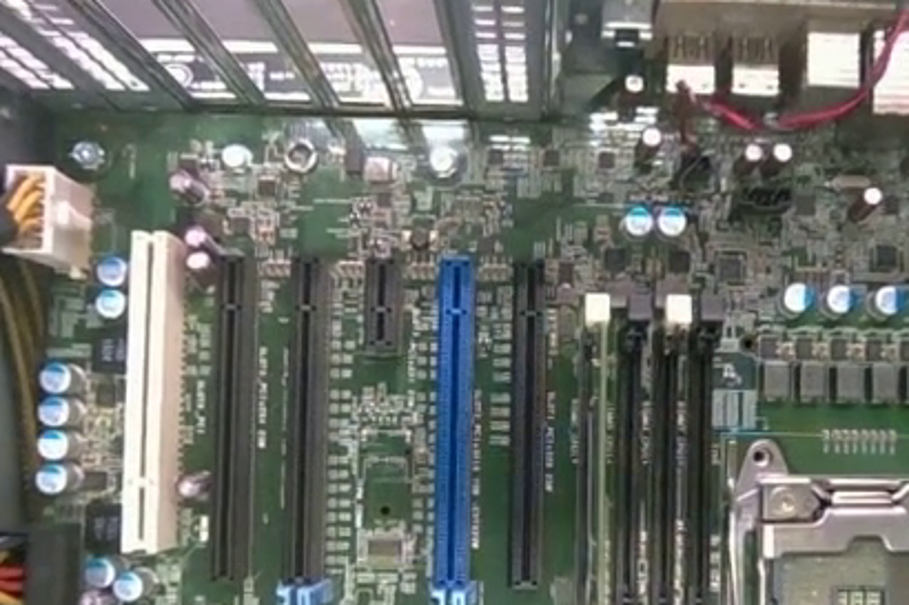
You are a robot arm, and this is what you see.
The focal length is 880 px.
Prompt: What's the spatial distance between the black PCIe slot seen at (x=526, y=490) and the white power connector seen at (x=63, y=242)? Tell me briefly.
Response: About 14.4 centimetres apart.

